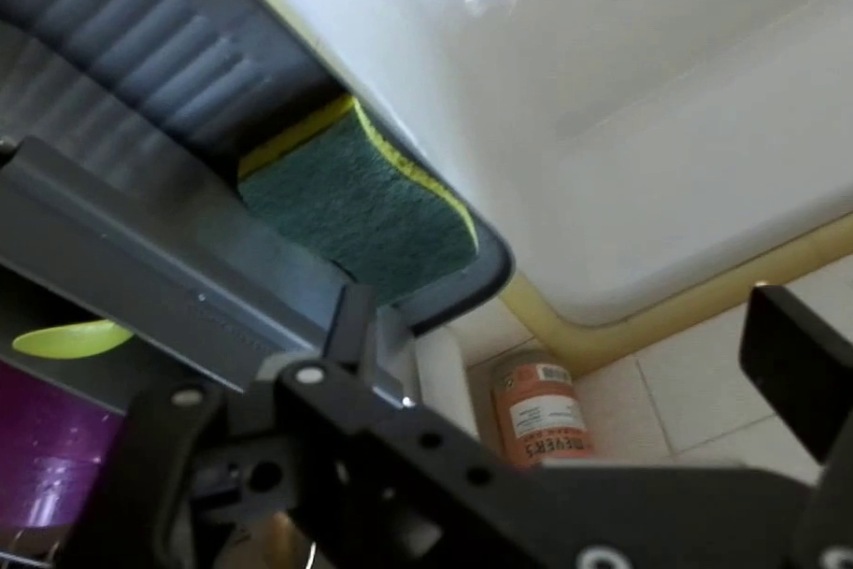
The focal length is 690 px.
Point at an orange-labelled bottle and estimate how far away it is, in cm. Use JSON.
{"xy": [545, 410], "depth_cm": 53.0}
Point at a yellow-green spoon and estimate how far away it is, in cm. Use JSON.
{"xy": [71, 338], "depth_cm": 25.0}
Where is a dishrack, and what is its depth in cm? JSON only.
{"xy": [104, 250], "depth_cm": 25.1}
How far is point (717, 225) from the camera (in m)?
0.584
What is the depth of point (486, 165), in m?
0.552
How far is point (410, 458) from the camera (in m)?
0.087
